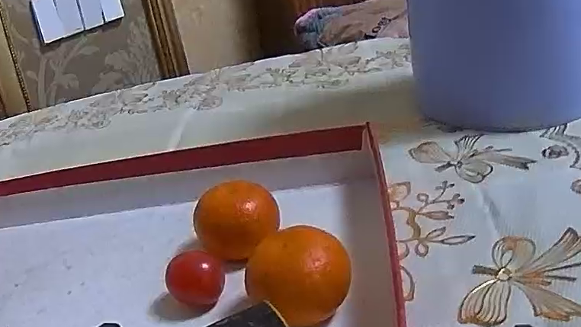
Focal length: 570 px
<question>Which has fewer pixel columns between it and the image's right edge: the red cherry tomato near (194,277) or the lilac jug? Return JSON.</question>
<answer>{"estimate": "the lilac jug"}</answer>
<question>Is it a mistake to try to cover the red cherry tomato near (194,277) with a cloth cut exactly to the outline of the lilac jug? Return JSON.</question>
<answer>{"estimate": "no"}</answer>
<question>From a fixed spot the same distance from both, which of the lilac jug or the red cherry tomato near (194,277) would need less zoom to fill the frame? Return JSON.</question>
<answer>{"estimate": "the lilac jug"}</answer>
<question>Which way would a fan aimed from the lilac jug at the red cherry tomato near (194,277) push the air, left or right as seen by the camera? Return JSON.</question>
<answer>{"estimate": "left"}</answer>
